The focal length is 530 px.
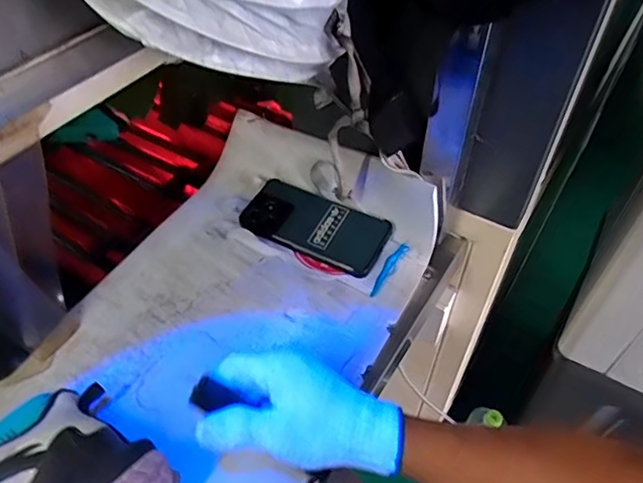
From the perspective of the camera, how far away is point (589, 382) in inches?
31.28

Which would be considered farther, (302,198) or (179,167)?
(179,167)

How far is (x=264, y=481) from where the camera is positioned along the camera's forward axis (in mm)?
430

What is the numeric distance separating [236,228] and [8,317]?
24.0cm

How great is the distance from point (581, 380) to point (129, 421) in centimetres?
65.7

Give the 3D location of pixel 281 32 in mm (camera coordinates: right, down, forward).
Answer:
(-28, -145, 365)

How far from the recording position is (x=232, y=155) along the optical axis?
69.2cm

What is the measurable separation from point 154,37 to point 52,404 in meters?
0.30

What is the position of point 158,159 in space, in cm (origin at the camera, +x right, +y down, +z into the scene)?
(-23.9, -12.0, 77.6)

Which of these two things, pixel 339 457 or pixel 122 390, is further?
pixel 122 390

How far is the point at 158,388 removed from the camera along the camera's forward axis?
0.49 m

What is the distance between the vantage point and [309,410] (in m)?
0.39

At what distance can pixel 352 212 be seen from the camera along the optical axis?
0.61m

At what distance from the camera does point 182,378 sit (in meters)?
0.50

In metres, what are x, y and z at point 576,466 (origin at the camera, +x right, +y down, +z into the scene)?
(0.184, 0.162, 0.381)

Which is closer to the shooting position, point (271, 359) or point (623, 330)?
point (271, 359)

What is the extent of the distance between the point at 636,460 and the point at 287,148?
18.81 inches

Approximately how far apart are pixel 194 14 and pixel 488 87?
0.883 feet

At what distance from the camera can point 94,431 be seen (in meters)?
0.41

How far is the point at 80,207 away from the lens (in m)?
0.72

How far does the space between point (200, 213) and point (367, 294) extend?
22.8 centimetres

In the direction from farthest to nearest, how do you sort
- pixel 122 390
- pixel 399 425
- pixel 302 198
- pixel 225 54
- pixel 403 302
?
pixel 302 198 → pixel 403 302 → pixel 122 390 → pixel 399 425 → pixel 225 54

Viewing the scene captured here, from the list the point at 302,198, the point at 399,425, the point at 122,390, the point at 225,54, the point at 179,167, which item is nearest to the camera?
the point at 225,54
